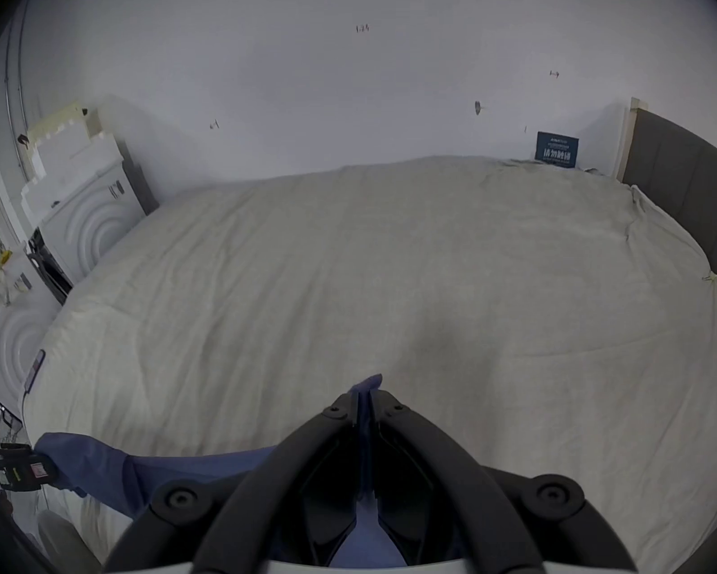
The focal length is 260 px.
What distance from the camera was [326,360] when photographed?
0.29 meters

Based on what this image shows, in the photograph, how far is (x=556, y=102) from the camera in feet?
1.70

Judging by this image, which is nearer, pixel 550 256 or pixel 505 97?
pixel 550 256

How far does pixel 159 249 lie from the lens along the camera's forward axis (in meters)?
0.60

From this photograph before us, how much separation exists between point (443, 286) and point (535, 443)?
0.769ft

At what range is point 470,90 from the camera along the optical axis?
587 mm

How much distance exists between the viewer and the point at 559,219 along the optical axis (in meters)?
0.41

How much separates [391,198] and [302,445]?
56.5 centimetres

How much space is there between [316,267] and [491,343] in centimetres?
29.0

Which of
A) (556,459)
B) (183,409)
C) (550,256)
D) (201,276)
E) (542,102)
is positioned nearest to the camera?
(556,459)

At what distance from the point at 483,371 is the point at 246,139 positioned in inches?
41.53

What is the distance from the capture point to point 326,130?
0.77 metres

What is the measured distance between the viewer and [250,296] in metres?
0.40

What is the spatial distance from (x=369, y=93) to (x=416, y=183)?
37.3 cm

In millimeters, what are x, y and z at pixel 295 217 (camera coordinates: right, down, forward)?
(-147, -162, 574)

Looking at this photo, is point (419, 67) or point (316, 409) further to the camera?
point (419, 67)

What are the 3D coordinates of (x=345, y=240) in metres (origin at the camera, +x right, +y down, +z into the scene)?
(-0.024, -0.085, 0.464)

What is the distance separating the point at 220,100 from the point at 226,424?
1060 millimetres

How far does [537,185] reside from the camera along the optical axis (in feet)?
1.71

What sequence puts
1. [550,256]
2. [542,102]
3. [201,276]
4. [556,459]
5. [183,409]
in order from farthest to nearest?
[542,102] → [201,276] → [550,256] → [183,409] → [556,459]

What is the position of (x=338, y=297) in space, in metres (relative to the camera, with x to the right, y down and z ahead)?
(-0.028, 0.015, 0.364)

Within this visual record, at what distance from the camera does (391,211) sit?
0.52 m
